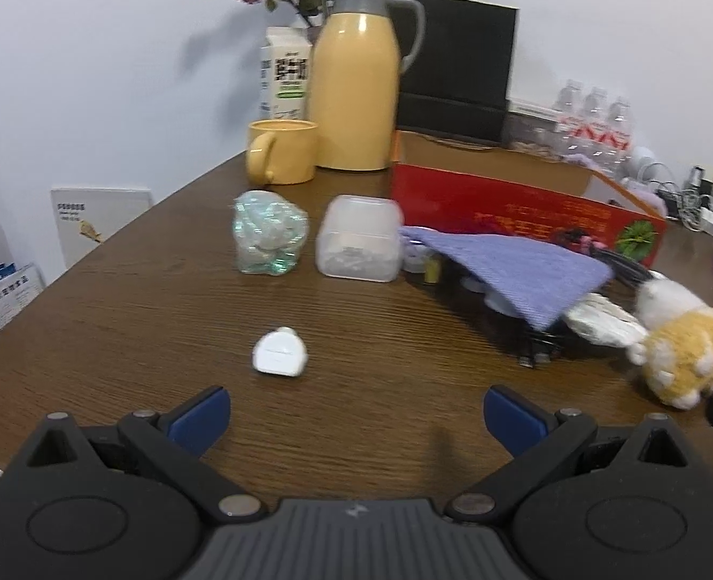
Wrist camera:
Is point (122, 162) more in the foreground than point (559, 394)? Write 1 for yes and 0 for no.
0
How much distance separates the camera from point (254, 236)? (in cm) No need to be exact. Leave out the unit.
29
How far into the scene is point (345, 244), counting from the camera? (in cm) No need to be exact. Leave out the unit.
30
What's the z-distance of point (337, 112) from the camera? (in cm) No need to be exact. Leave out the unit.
55
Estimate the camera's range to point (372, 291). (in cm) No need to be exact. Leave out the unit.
30
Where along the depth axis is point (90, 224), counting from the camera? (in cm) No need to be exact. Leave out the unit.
101
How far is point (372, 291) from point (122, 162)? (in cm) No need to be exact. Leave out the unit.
95
